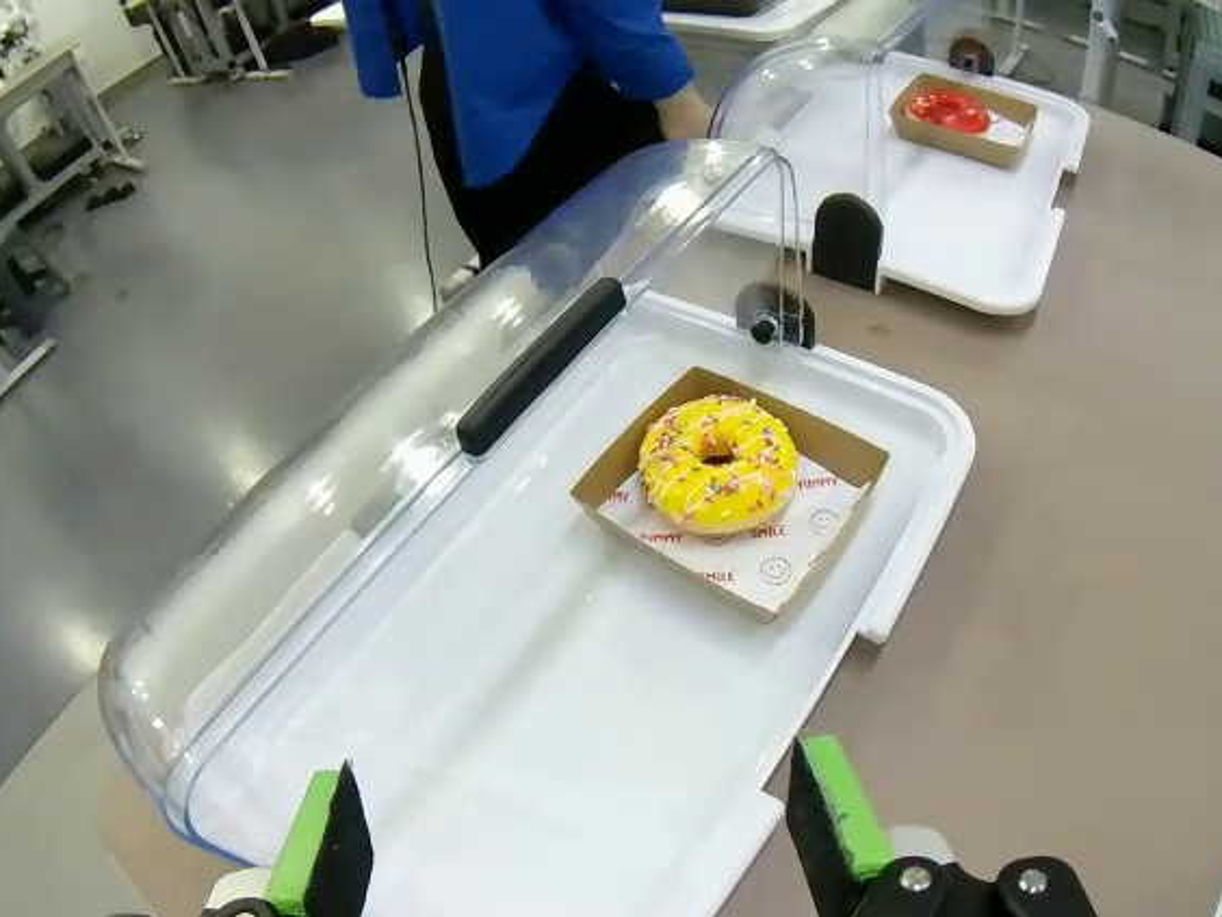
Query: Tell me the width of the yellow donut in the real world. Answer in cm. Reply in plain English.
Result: The yellow donut: about 9.0 centimeters.
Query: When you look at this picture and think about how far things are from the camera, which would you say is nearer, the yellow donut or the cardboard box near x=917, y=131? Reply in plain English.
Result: The yellow donut is the nearer one.
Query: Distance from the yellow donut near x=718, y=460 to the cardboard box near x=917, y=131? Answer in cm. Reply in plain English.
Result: They're about 48.2 centimeters apart.
